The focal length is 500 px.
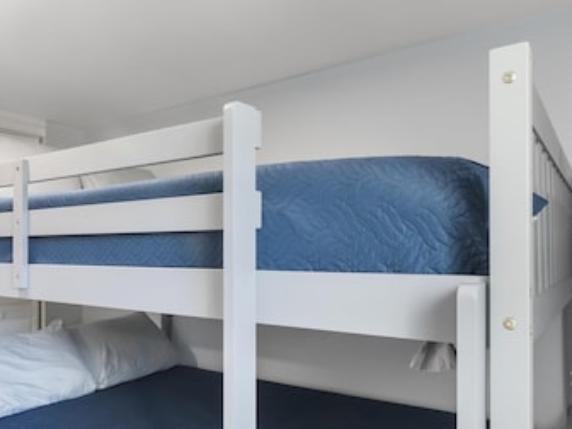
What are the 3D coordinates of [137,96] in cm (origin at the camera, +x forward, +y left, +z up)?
(283, 86, 67)

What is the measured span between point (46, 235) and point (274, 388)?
146 cm

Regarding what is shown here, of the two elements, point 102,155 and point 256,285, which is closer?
point 256,285

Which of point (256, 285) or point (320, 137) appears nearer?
point (256, 285)

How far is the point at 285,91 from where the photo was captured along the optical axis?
2.70 m

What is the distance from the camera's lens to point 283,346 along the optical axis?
2.55 m

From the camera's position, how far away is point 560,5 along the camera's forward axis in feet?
6.79

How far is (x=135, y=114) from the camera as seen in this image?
3223 mm

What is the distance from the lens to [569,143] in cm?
206

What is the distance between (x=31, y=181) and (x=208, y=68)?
52.0 inches

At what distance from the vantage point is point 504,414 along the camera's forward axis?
76 cm

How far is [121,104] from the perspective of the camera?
298cm

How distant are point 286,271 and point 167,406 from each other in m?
1.33

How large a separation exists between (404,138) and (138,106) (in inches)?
62.9

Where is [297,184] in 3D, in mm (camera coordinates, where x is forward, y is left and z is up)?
(999, -16, 54)

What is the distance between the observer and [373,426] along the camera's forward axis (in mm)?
1868

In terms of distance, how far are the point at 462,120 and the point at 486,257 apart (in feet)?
4.96

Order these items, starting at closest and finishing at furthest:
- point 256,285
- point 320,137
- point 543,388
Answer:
1. point 256,285
2. point 543,388
3. point 320,137

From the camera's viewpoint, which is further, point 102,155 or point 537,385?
point 537,385

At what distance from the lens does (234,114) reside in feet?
3.11

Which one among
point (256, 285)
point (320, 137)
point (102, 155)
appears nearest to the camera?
point (256, 285)

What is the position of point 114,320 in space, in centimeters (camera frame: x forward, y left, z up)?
(265, 96, -60)

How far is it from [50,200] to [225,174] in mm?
697
